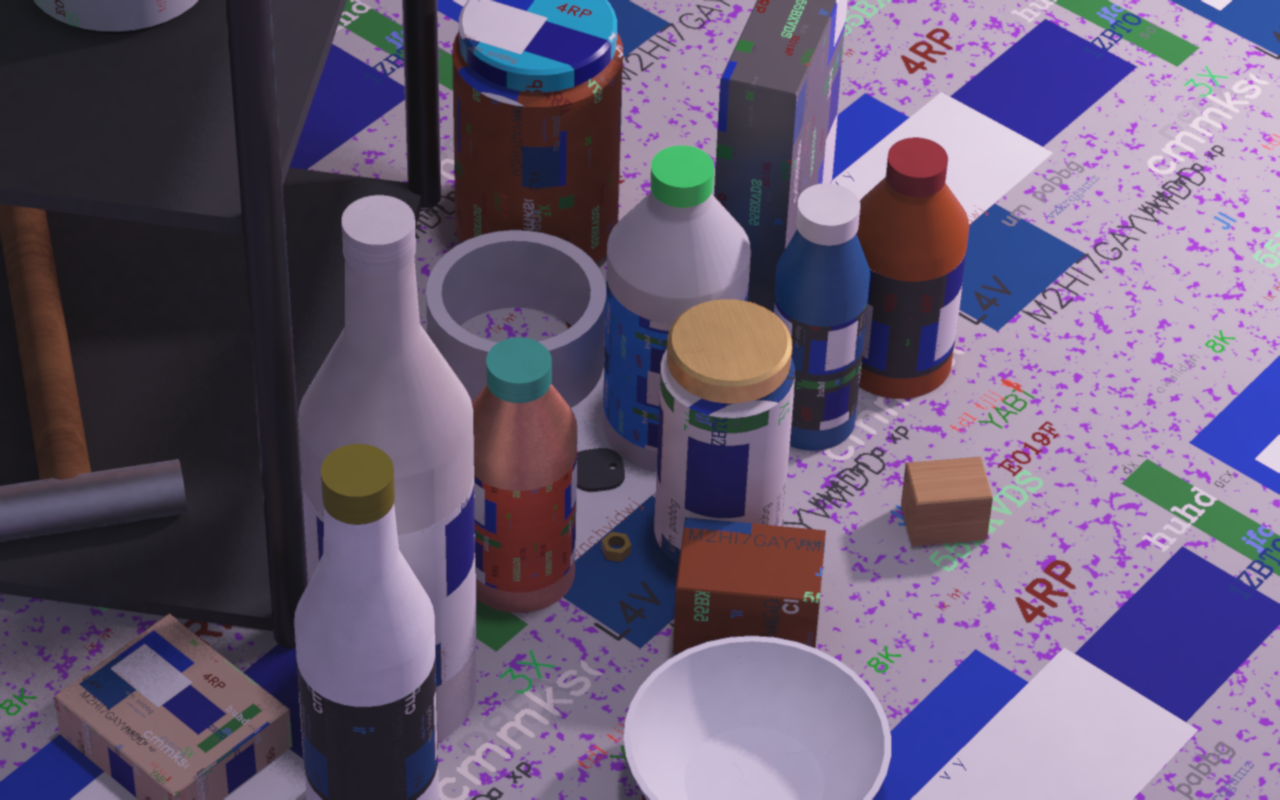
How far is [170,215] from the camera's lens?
4.885 ft

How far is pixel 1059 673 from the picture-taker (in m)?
1.669

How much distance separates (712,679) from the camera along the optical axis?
163.4 centimetres

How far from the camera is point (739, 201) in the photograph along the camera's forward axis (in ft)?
5.743

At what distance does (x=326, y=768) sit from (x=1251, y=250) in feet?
2.068

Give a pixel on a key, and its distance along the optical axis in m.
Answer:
(599, 470), 1.751 m

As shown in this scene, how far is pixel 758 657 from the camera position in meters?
1.635

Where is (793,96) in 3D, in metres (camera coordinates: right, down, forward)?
(0.074, -0.147, 1.692)

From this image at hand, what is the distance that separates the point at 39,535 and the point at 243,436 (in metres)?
0.119

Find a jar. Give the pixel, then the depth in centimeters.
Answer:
(538, 120), 176.2 centimeters

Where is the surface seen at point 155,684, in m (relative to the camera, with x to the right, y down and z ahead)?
(-0.224, 0.131, 1.613)

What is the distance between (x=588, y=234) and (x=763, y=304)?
10.5cm

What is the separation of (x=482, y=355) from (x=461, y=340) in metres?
0.013

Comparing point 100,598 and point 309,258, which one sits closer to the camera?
point 100,598

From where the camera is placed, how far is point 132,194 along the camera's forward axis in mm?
1493

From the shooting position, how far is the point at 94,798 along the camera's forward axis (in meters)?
1.602

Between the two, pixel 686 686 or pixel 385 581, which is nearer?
pixel 385 581

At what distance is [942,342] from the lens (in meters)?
1.777
